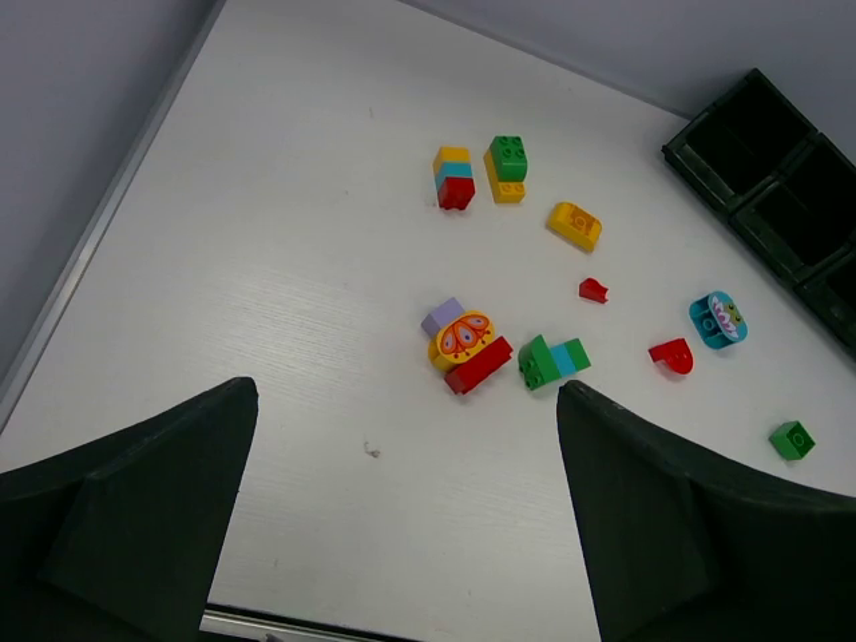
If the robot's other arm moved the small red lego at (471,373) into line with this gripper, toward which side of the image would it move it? Left.
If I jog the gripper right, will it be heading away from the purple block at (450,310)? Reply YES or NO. NO.
